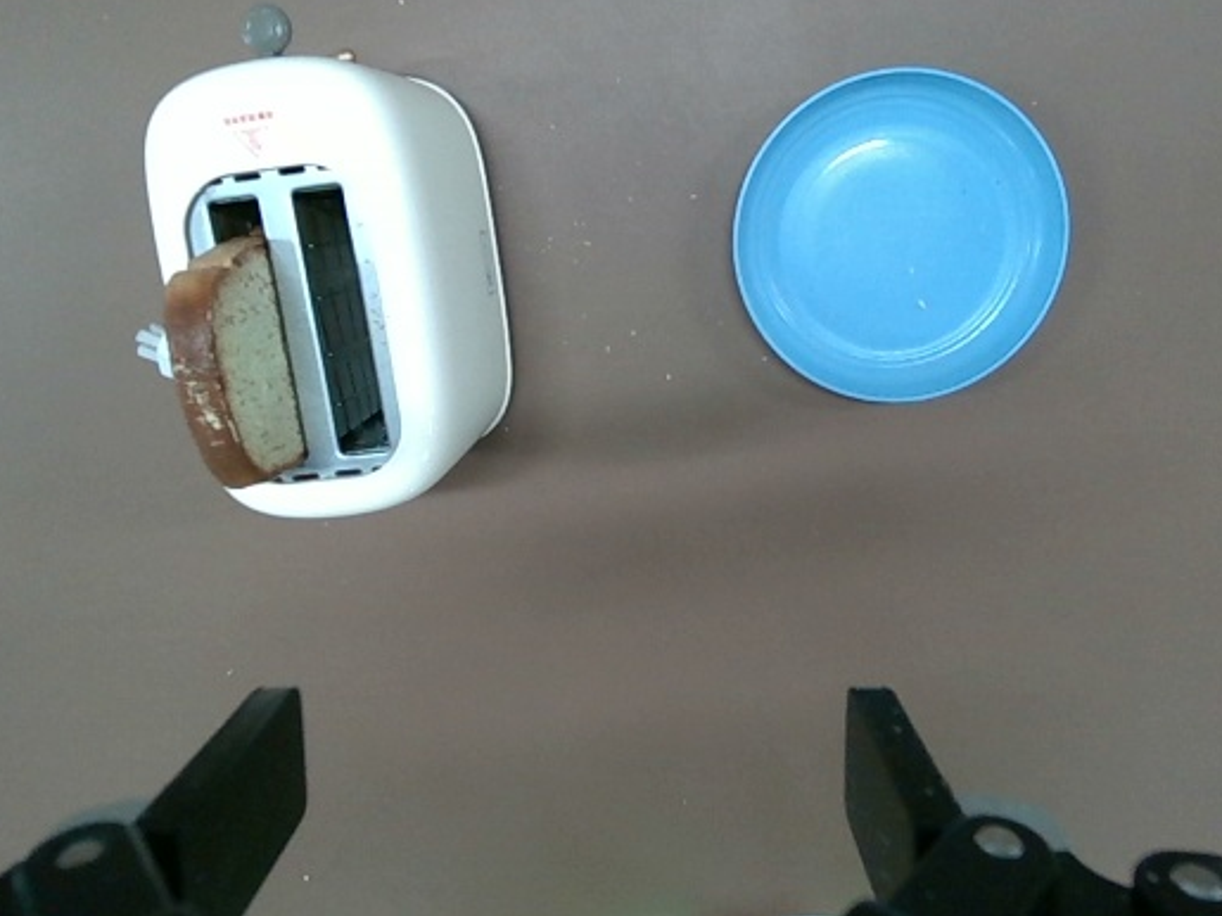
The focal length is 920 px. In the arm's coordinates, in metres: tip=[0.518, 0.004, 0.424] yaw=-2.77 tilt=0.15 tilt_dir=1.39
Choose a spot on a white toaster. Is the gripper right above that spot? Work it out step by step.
White toaster: at (416, 304)
Where the gripper would land: (673, 312)
Offset right in the picture: about -0.115 m
Offset up in the picture: about 0.030 m
Picture right, in the arm's axes = (cos(yaw), sin(yaw)) = (cos(-2.77), sin(-2.77)) = (-0.932, -0.363)
Picture up, in the arm's axes = (-sin(yaw), cos(yaw)) = (0.363, -0.932)
Move = offset right * picture right + offset up * picture up = -0.115 * (-0.932, -0.363) + 0.030 * (0.363, -0.932) = (0.118, 0.014) m
Goal = tip + move = (0.518, 0.004) + (0.118, 0.014) = (0.636, 0.018) m
Distance to move = sqrt(0.118^2 + 0.014^2) = 0.119 m
Lined up (within 0.02 m)? 0.119 >= 0.02, so no
